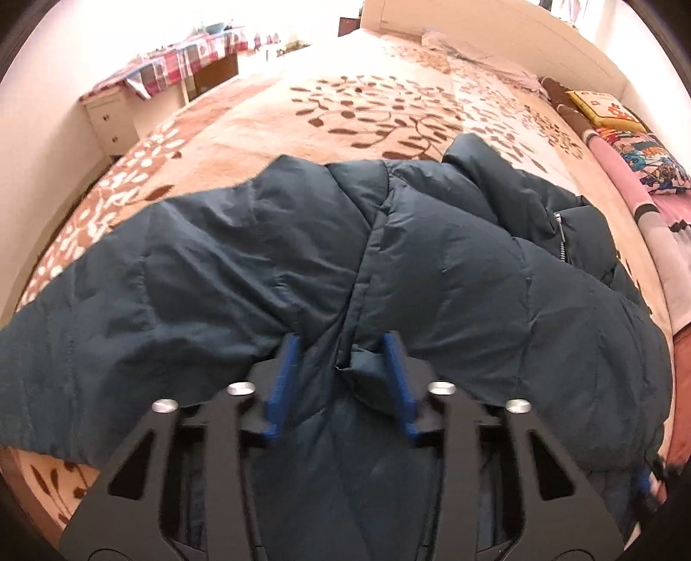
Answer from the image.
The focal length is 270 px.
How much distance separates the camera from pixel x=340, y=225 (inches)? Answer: 5.8in
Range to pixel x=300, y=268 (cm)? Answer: 13.1cm
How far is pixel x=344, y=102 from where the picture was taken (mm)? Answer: 326mm
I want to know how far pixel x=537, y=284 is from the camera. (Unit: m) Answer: 0.124m
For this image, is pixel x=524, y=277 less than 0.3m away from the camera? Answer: yes
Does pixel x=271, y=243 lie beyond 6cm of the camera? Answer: yes
